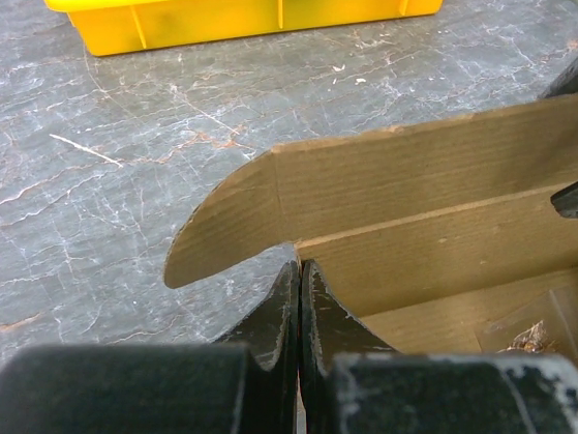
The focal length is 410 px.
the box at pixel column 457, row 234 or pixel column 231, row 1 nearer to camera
Of the box at pixel column 457, row 234 and pixel column 231, row 1, the one in front from the camera's view is the box at pixel column 457, row 234.

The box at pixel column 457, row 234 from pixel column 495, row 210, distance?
Measured point to point, the box at pixel column 457, row 234 and pixel column 495, row 210 are 17 millimetres apart.

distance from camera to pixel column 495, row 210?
Relative to the camera, pixel column 495, row 210 sits at a depth of 143 millimetres.

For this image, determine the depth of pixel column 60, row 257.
From the viewpoint of this photo, pixel column 60, row 257 is 260 millimetres away.

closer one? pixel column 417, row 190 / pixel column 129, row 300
In the depth comparison of pixel column 417, row 190 and pixel column 129, row 300, the closer one is pixel column 417, row 190.

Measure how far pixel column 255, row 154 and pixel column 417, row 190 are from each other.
The distance from pixel column 255, row 154 to pixel column 417, row 190 is 202 millimetres.

